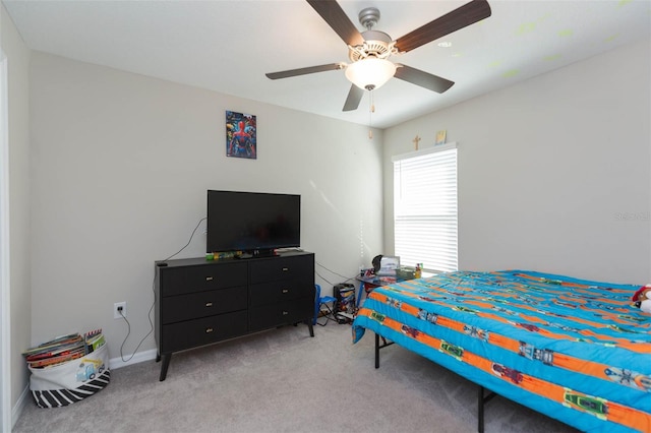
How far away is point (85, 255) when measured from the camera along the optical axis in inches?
97.7

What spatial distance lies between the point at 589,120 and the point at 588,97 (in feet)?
0.65

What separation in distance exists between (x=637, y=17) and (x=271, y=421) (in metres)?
3.57

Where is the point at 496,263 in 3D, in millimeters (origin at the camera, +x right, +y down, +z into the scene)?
(1811, 500, 3123)

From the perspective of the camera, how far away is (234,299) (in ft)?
8.73

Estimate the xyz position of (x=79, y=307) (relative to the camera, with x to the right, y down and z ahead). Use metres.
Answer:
(-2.04, 0.75, 2.45)

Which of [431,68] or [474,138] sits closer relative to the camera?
[431,68]

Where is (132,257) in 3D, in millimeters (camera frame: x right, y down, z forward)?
(-1738, 372, 2666)

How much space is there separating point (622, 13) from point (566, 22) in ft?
1.02

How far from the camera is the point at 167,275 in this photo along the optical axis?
2344mm

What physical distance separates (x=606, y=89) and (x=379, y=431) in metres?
3.08

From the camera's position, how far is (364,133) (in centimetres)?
425

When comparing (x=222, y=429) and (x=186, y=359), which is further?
(x=186, y=359)

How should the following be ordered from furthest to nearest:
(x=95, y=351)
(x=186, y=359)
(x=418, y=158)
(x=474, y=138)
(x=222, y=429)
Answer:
1. (x=418, y=158)
2. (x=474, y=138)
3. (x=186, y=359)
4. (x=95, y=351)
5. (x=222, y=429)

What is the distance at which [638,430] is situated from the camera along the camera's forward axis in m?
1.14

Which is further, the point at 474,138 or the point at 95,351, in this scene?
the point at 474,138

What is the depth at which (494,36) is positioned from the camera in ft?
7.00

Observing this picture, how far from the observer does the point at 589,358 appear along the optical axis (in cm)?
129

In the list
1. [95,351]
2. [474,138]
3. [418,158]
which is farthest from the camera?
[418,158]

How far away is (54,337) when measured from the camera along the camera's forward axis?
2336 mm

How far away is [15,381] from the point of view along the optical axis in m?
1.93

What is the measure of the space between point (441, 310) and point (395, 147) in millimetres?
2841

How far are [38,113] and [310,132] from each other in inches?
99.0
